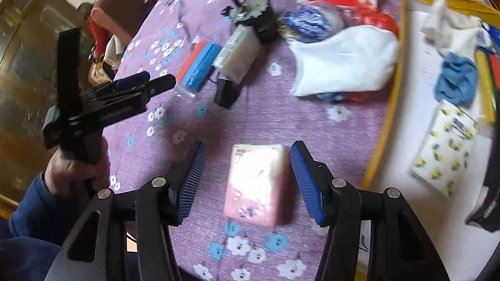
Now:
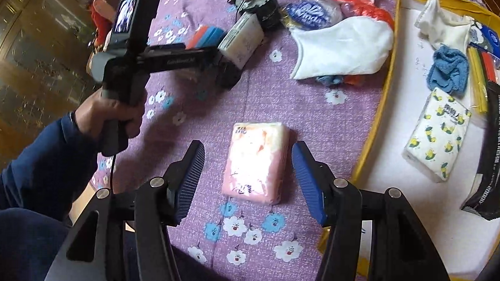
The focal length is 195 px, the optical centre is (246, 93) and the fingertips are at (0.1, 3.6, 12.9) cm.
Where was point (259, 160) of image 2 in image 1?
[260, 183]
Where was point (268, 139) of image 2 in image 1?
[269, 162]
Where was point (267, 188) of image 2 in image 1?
[269, 212]
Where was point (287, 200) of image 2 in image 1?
[290, 221]
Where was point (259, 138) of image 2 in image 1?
[259, 161]
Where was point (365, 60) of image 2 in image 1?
[369, 76]
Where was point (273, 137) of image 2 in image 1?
[274, 160]
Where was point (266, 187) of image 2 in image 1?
[268, 211]
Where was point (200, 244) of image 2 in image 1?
[205, 262]
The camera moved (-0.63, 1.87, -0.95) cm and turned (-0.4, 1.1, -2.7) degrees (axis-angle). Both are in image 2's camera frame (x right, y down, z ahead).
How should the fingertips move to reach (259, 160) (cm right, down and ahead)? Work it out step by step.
Same point in image 1: (260, 183)
Lens distortion: too large to triangulate
Depth ≈ 16.5 cm
Right of the camera ≈ 1.1 cm
Down from the camera ≈ 6.0 cm
From the fingertips = (right, down, depth) - fingertips = (1.1, 6.0, 16.5) - (0.1, 3.6, 12.9) = (1.0, 2.4, 3.6) cm
If I closed now, would that point be between the fingertips? no
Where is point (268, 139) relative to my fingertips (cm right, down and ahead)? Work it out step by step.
Same point in image 1: (269, 162)
Lens distortion: too large to triangulate
Depth ≈ 17.1 cm
Right of the camera ≈ 1.9 cm
Down from the camera ≈ 4.2 cm
From the fingertips = (right, down, depth) - fingertips = (1.9, 4.2, 17.1) - (0.1, 3.6, 12.9) = (1.8, 0.6, 4.2) cm
If I closed now, would that point be between the fingertips? no
